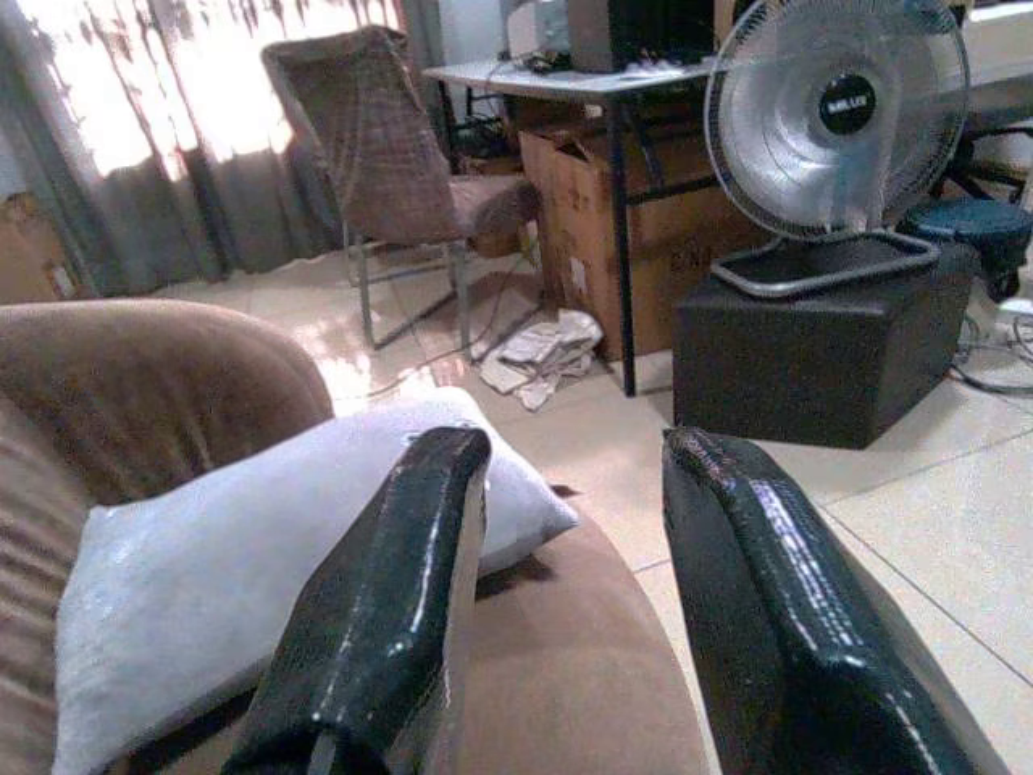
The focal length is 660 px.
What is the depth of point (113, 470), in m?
0.66
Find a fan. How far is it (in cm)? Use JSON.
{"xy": [836, 97], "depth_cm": 108.8}
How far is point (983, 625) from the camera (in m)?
0.91
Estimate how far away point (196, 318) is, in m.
0.75
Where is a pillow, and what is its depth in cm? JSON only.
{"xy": [188, 580], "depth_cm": 49.3}
